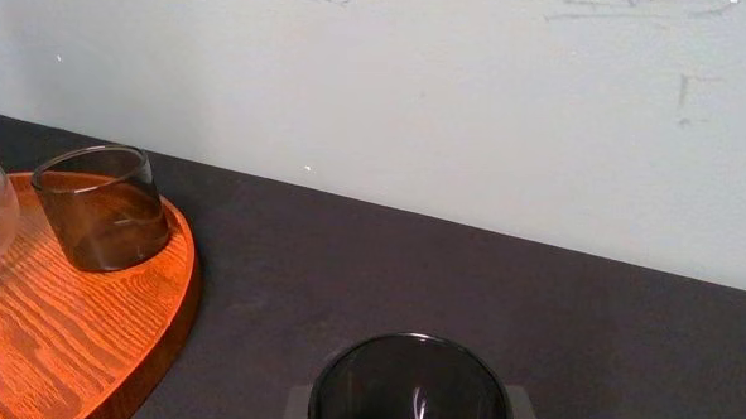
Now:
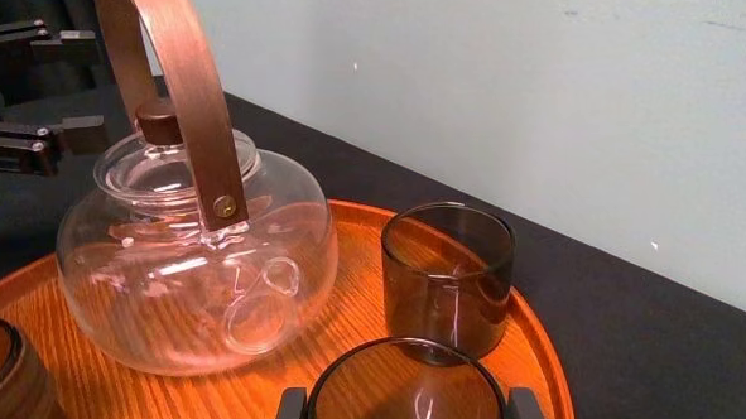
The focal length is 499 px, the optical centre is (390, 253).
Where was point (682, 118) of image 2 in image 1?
[287, 64]
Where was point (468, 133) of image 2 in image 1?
[163, 104]
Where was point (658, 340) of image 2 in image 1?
[292, 228]
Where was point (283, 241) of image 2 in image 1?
out of view
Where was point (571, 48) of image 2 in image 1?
[207, 21]
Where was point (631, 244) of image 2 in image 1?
[294, 171]
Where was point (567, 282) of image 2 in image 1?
[238, 204]
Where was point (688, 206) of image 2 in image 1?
[314, 131]
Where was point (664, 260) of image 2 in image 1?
[316, 178]
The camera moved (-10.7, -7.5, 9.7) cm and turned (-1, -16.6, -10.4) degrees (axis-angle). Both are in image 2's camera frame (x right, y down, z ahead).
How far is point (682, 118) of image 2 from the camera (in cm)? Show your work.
In image 1: (287, 64)
Lens distortion: small
Without the rotation = (287, 64) rotated by (1, 16.6, 10.4) degrees = (469, 53)
Shift in x = 469 - 682 = -213 px
Pixels from centre = 469 - 390 = 79 px
Depth = (focal length · move right - pixels from centre · move ahead) / shift = (499 · (-10.7) - 79 · 9.7) / (-213) = (-5339.3 - 766.3) / (-213) = -6105.6 / (-213) = 28.7 cm
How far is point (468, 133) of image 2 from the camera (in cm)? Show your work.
In image 1: (163, 104)
Lens distortion: small
Without the rotation = (163, 104) rotated by (1, 16.6, 10.4) degrees = (348, 83)
Shift in x = 348 - 468 = -120 px
Pixels from centre = 348 - 390 = -42 px
Depth = (focal length · move right - pixels from centre · move ahead) / shift = (499 · (-10.7) - (-42) · 9.7) / (-120) = (-5339.3 - (-407.4)) / (-120) = -4931.9 / (-120) = 41.1 cm
